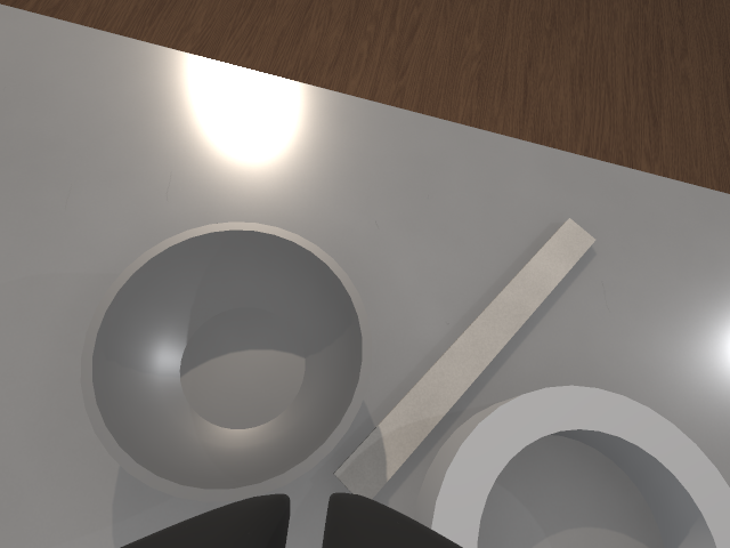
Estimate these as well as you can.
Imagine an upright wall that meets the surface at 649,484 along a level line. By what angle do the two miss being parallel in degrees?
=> 0
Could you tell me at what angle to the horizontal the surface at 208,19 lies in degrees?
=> 0
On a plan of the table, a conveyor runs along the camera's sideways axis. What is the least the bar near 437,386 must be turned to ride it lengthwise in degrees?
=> 46
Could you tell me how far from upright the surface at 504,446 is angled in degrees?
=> 90
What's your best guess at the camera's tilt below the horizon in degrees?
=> 66
